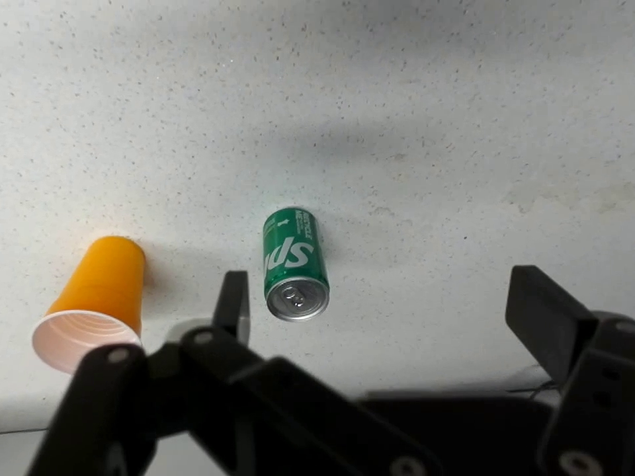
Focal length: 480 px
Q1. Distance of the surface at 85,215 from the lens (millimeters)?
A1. around 457 mm

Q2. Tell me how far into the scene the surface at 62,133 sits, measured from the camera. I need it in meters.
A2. around 0.402 m

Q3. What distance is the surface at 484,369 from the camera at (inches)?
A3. around 26.6 in

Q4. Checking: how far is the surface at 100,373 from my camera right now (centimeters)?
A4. around 9.9 cm

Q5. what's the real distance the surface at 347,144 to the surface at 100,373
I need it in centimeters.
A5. around 36.7 cm

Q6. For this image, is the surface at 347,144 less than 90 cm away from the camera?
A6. yes

